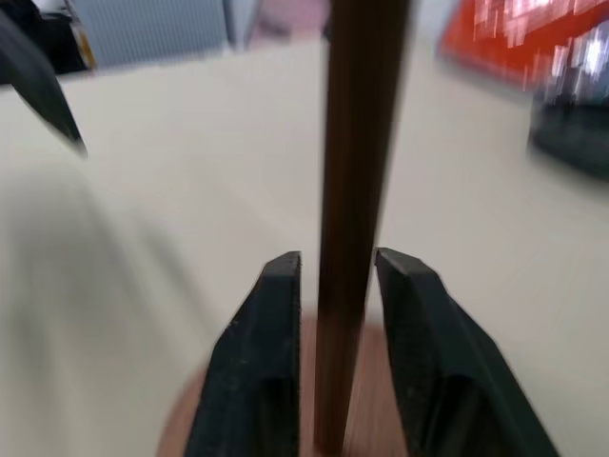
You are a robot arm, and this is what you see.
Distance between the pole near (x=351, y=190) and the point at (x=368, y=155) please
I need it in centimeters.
about 0.7 cm
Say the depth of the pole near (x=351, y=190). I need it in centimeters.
about 6.8 cm
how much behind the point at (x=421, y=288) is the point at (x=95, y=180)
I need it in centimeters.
about 25.1 cm
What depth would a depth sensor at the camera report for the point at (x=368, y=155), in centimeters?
about 6.5 cm
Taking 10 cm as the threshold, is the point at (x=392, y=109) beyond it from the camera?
no
